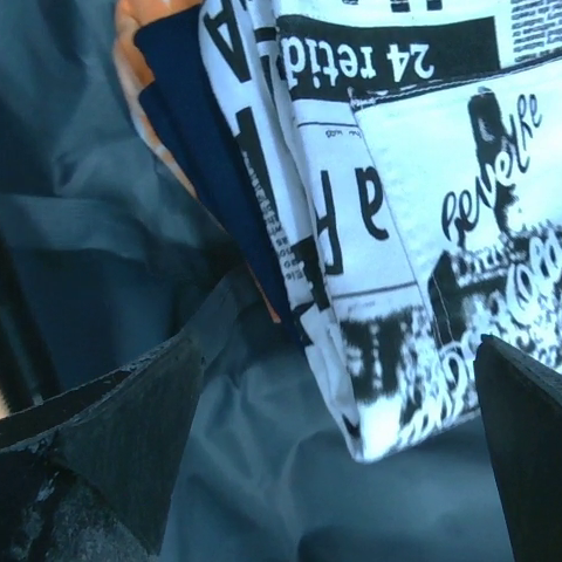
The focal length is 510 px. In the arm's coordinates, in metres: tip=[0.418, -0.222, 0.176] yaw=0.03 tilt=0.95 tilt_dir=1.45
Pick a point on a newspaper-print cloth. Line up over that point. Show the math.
Newspaper-print cloth: pixel (401, 266)
Spot straight below the gripper: (299, 332)
Gap right in the image ≈ 0.039 m
Gap up in the image ≈ 0.029 m
Image right, in the arm's axes = (cos(yaw), sin(yaw)) = (cos(0.03), sin(0.03)) = (1.000, 0.030)
Image up, in the arm's axes = (-sin(yaw), cos(yaw)) = (-0.030, 1.000)
Move = gap right * image right + gap up * image up = 0.039 * (1.000, 0.030) + 0.029 * (-0.030, 1.000) = (0.038, 0.030) m
Target = tip + move = (0.418, -0.222) + (0.038, 0.030) = (0.456, -0.192) m
Length of the move = sqrt(0.038^2 + 0.030^2) = 0.048 m
Already lined up (within 0.02 m)? 0.048 >= 0.02, so no
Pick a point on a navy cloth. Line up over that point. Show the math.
Navy cloth: pixel (190, 128)
Spot straight below the gripper: (299, 332)
Gap right in the image ≈ -0.050 m
Gap up in the image ≈ 0.093 m
Image right, in the arm's axes = (cos(yaw), sin(yaw)) = (cos(0.03), sin(0.03)) = (1.000, 0.030)
Image up, in the arm's axes = (-sin(yaw), cos(yaw)) = (-0.030, 1.000)
Move = gap right * image right + gap up * image up = -0.050 * (1.000, 0.030) + 0.093 * (-0.030, 1.000) = (-0.053, 0.091) m
Target = tip + move = (0.418, -0.222) + (-0.053, 0.091) = (0.365, -0.131) m
Length of the move = sqrt((-0.053)^2 + 0.091^2) = 0.105 m
Already lined up (within 0.02 m)? 0.105 >= 0.02, so no
